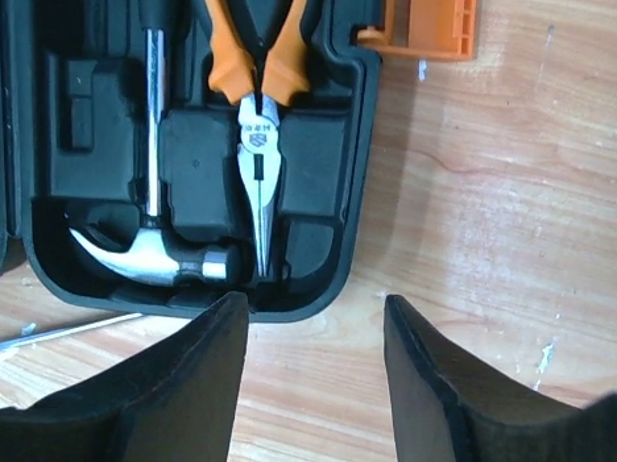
<question>Pretend the robot grabs the orange-handled pliers at <232, 73> and brings it to the tool case at <57, 45>. Does the gripper carry it left or right in the frame?</question>
<answer>left</answer>
<question>With the orange-handled pliers at <232, 73> as the fixed target, is the hammer at <157, 259> moved down or up in the image?</question>
<answer>up</answer>
<question>Tell me if the hammer at <157, 259> is on the right or left side of the gripper as shown in the photo.</question>
<answer>left</answer>
<question>To reach the tool case at <57, 45> in this image, which way should the hammer at <157, 259> go vertically?</question>
<answer>up</answer>
<question>Is 20 centimetres of forward travel enough to carry the fingertips beyond the point where they line up with the tool case at <57, 45>?</question>
<answer>yep</answer>
